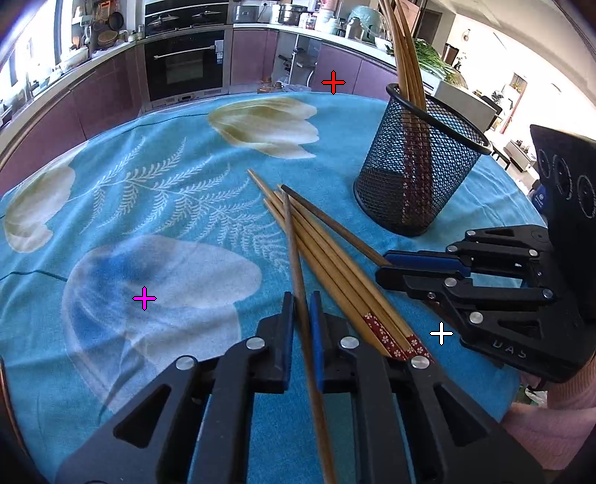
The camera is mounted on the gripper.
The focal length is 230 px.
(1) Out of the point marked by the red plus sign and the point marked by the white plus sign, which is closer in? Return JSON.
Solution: {"result": "point marked by the white plus sign"}
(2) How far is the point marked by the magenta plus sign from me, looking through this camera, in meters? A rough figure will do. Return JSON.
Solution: {"result_m": 0.11}
